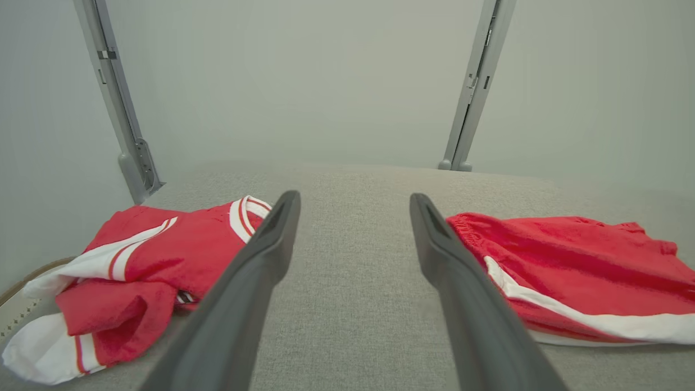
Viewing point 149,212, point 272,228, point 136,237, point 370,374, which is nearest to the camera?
point 272,228

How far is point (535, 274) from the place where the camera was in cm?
25.9

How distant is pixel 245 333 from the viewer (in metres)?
0.063

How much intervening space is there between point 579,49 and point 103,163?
49.55 inches

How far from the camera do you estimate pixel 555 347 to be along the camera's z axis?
0.766ft

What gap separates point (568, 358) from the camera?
0.745 ft

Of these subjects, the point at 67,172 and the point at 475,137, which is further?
the point at 475,137

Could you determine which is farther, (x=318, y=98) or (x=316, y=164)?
(x=318, y=98)

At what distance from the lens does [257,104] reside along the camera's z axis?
784 millimetres

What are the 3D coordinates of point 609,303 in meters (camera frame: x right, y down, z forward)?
(0.252, 0.104, 0.254)

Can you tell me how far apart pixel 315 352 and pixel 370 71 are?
69.6cm

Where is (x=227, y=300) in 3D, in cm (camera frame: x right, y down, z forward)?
(-2.8, 2.5, 6.4)

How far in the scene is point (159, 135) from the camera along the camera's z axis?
0.838 meters

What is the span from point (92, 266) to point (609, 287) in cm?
48.2

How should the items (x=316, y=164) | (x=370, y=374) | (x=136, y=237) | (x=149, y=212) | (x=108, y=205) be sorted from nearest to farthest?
(x=370, y=374) < (x=136, y=237) < (x=149, y=212) < (x=316, y=164) < (x=108, y=205)

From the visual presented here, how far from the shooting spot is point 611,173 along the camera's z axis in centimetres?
86.4

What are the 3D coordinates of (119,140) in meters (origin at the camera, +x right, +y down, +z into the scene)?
(-0.608, -0.148, 0.708)

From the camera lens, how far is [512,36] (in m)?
0.677

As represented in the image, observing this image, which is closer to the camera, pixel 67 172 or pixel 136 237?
pixel 136 237

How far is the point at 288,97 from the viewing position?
77.2cm

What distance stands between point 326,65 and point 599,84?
760mm

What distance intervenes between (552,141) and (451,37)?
450mm

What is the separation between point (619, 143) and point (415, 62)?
2.280ft
